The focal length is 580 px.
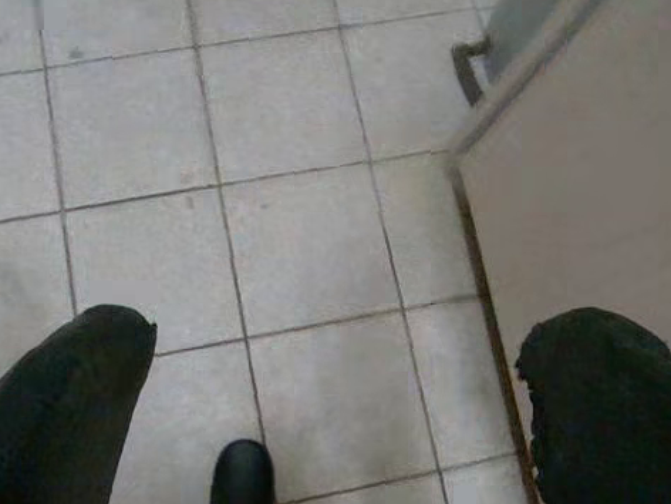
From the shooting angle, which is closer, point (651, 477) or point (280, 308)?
point (651, 477)

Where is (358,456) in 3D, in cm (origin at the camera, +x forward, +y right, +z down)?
(63.9, 2.6, 22.8)

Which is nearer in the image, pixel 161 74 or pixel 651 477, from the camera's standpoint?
pixel 651 477

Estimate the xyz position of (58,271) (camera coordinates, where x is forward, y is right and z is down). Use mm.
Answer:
(648, -322, 22)

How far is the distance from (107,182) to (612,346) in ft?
2.233

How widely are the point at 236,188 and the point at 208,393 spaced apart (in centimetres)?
24.4

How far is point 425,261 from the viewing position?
2.279ft

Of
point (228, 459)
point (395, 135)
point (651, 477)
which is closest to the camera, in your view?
point (651, 477)

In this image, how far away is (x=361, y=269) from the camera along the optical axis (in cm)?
68.6

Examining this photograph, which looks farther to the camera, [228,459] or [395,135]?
[395,135]

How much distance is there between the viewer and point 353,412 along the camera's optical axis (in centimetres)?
64.8

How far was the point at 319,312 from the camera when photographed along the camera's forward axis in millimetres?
670

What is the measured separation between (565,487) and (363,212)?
2.034ft

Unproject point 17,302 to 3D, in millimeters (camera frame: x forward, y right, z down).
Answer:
(635, -366, 58)

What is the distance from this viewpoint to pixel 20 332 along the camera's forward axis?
2.056 feet

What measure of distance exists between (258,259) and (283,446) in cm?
21.5

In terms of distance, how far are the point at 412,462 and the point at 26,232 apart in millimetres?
519

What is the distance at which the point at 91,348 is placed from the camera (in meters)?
0.079

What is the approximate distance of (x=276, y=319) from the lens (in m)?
0.663

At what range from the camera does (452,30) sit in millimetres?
766

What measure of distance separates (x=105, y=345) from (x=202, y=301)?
59.0 cm

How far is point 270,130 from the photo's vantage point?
2.343ft

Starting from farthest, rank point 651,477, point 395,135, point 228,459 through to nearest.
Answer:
point 395,135
point 228,459
point 651,477
